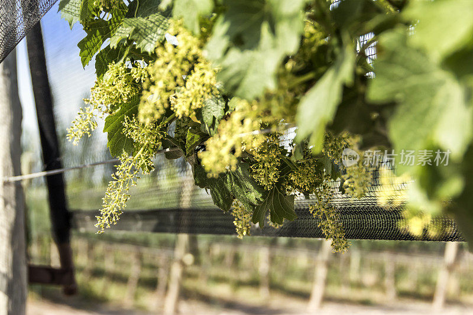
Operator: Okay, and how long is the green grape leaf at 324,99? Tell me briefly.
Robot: close to 110 millimetres
